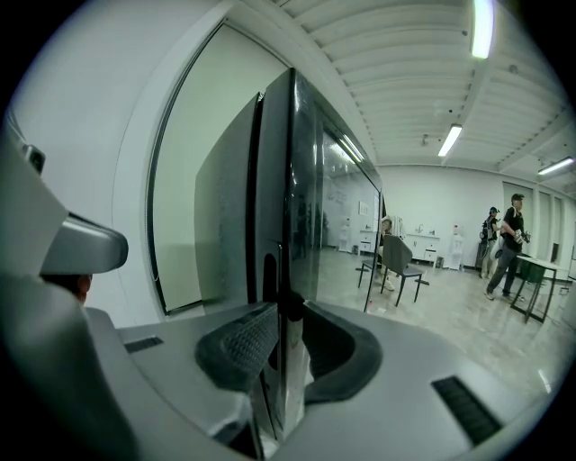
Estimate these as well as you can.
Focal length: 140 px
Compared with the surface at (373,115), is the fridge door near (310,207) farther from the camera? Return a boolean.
false
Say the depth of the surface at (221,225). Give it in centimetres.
15.0 centimetres
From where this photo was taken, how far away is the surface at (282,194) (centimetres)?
9.5 centimetres
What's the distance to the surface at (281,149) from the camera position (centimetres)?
9.5 centimetres
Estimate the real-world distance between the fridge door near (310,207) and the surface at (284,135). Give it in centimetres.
6.0 centimetres
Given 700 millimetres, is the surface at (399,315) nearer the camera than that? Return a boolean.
false
